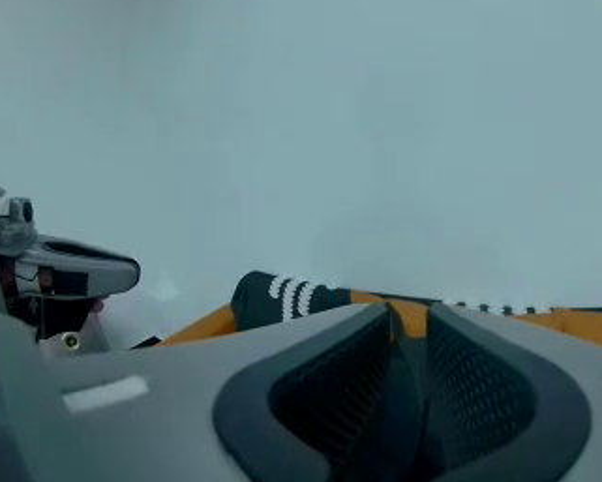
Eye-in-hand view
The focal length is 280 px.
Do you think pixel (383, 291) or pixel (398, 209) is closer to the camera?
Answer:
pixel (398, 209)
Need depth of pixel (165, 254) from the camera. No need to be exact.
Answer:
approx. 163 cm
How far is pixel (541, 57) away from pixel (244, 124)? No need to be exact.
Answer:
approx. 99 cm
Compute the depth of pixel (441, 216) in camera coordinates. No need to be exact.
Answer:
approx. 70 cm
